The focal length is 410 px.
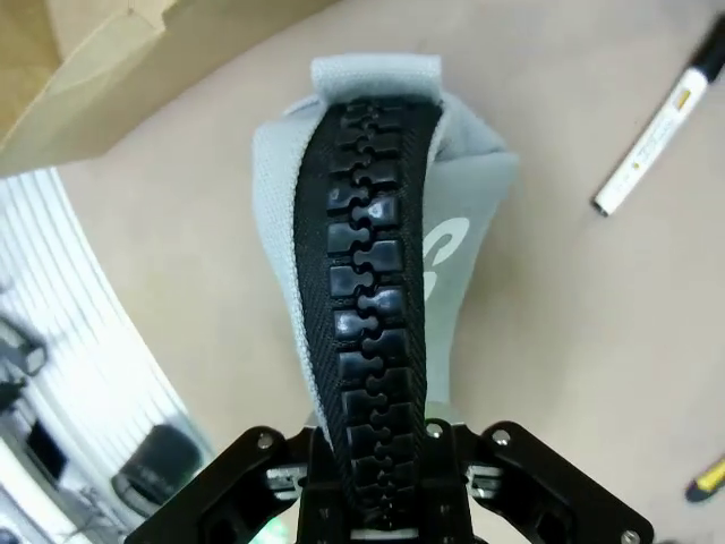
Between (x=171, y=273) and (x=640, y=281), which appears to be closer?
(x=640, y=281)

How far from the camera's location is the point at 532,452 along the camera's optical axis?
0.296 ft

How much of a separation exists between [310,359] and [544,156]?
0.455ft

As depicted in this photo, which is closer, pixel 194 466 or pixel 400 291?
pixel 400 291

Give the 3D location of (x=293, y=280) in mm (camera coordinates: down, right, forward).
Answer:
(0, -13, 77)

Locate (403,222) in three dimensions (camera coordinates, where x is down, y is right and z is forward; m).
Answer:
(-0.010, 0.007, 0.072)

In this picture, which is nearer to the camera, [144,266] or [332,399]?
[332,399]

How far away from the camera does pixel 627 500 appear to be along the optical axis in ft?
0.737

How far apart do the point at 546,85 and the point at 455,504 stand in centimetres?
16.0

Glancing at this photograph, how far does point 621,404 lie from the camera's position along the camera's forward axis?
0.197 metres

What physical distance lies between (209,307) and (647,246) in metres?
0.228

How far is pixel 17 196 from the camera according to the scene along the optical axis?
368mm

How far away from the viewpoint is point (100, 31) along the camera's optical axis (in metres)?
0.091

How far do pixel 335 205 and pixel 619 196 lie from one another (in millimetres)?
147

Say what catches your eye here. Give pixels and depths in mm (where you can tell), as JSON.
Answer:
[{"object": "marker pen", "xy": [648, 149], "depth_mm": 147}, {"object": "grey pouch", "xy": [470, 193]}]

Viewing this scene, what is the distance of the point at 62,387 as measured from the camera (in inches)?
18.49

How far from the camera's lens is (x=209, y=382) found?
23.2 centimetres

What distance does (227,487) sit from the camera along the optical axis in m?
0.085
